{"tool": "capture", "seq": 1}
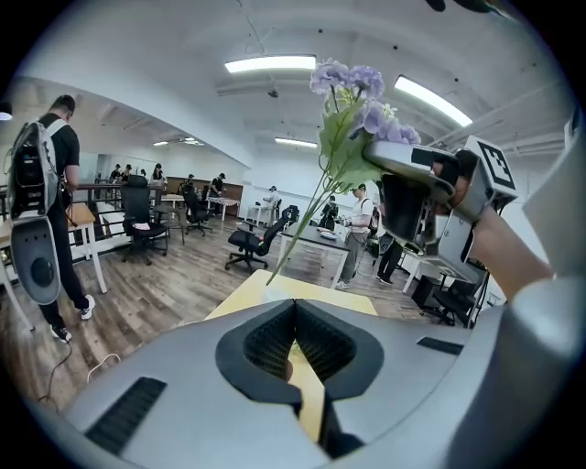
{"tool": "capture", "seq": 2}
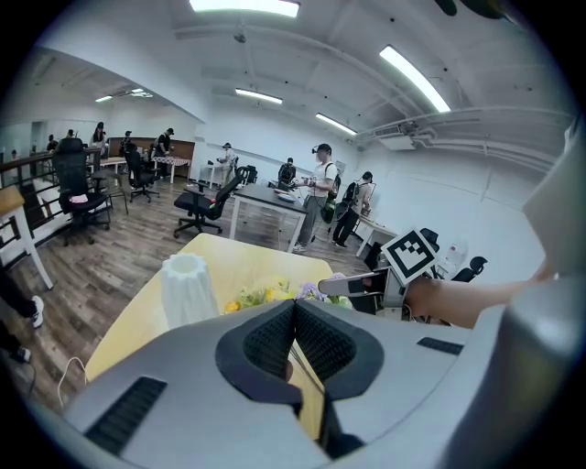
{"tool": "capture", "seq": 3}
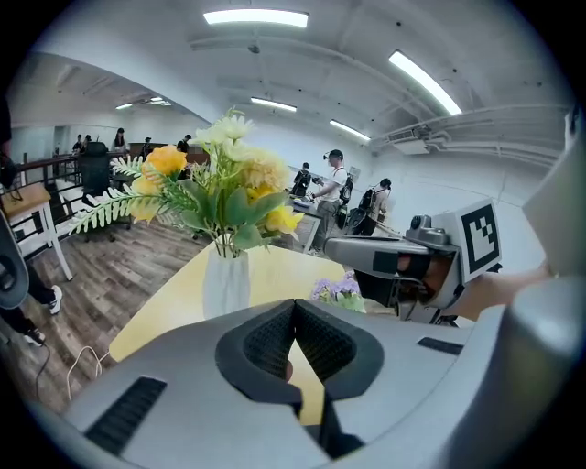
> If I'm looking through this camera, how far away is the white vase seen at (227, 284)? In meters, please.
approx. 0.17 metres
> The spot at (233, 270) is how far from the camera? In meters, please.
approx. 0.17 metres
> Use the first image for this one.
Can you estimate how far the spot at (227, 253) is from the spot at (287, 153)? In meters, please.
approx. 4.79 metres
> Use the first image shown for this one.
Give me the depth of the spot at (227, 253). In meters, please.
approx. 2.46 metres
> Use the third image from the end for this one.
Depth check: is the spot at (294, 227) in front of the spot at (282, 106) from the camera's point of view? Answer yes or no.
yes
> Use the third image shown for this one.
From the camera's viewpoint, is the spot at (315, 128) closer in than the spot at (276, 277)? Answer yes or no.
no
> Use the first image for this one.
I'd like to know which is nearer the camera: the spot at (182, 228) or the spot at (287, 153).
the spot at (182, 228)
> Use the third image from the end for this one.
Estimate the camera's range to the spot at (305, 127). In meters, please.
approx. 3.82 metres
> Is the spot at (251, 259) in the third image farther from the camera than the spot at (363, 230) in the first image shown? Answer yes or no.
no
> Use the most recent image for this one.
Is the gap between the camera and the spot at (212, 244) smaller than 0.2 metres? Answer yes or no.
no
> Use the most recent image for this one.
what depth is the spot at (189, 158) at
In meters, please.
approx. 4.53 metres
